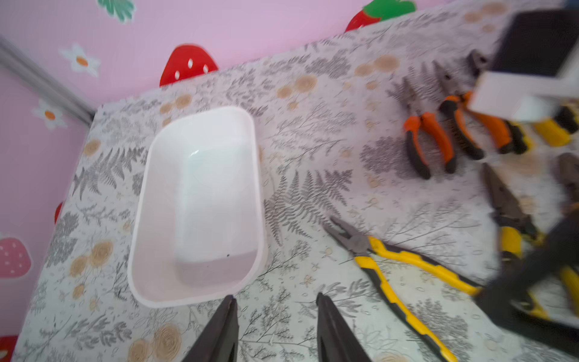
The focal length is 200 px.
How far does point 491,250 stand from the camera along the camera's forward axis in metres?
0.216

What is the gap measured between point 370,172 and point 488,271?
15.4 centimetres

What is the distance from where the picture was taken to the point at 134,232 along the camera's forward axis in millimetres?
247

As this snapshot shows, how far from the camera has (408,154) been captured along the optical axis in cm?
27.6

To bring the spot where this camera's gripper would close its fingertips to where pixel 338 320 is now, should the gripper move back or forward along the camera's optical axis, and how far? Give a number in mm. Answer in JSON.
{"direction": "back", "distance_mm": 21}

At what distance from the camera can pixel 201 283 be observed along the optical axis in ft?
0.883

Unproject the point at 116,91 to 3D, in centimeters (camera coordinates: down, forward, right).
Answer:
(-21.4, 48.0, -39.4)

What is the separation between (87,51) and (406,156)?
61.8cm

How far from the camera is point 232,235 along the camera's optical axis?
0.285 meters

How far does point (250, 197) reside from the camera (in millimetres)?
303

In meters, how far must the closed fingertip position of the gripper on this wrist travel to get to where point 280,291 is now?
0.165

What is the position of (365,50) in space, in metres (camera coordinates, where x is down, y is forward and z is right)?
(-0.237, 0.374, 0.153)

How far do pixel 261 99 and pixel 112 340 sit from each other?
40.8cm

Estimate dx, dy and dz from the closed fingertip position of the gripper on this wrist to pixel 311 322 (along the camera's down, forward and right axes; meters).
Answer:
(0.091, 0.132, 0.032)

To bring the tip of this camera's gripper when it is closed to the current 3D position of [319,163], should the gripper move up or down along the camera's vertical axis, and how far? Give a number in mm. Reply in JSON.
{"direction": "up", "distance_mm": 83}

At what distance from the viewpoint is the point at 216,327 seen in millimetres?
73

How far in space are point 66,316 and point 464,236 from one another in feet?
1.761

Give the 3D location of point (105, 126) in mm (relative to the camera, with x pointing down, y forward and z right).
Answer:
(-131, 460, -402)

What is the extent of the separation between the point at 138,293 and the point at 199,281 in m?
0.070

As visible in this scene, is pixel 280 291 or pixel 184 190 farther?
pixel 184 190

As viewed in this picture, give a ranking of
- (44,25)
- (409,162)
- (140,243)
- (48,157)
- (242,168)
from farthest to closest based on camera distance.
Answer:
(48,157)
(44,25)
(242,168)
(409,162)
(140,243)

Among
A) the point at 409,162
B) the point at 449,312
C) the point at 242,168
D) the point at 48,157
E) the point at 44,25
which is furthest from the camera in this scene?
the point at 48,157

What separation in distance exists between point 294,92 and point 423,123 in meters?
0.212

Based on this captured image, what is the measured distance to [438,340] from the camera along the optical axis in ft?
0.638

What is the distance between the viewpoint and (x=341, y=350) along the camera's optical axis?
0.204 feet

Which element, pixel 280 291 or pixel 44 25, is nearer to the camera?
pixel 280 291

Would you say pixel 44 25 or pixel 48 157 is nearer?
pixel 44 25
